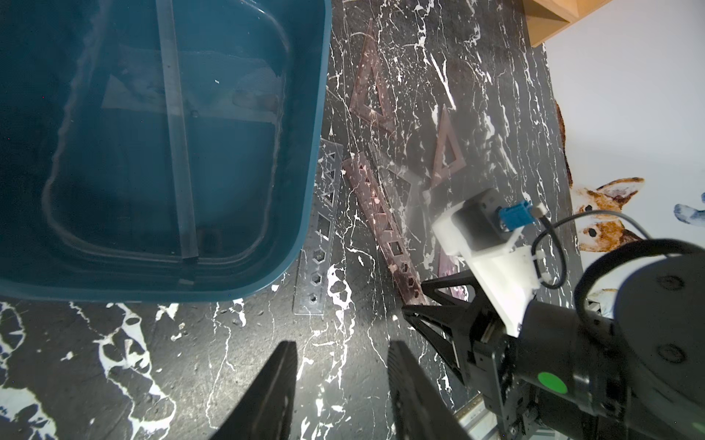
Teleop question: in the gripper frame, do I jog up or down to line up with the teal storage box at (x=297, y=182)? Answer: It's up in the gripper's frame.
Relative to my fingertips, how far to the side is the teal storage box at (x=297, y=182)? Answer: Close to 3.4 centimeters left.
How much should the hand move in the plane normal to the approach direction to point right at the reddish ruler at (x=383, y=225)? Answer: The gripper should go 4.4 centimeters right and 4.6 centimeters down.
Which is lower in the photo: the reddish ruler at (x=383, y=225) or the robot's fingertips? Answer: In the photo, the robot's fingertips appear lower than the reddish ruler at (x=383, y=225).
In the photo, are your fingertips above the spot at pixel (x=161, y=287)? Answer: No.
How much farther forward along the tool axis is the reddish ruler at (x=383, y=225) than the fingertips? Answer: 17.9 centimeters more.
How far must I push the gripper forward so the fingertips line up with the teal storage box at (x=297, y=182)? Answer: That'd be 11.0 centimeters.
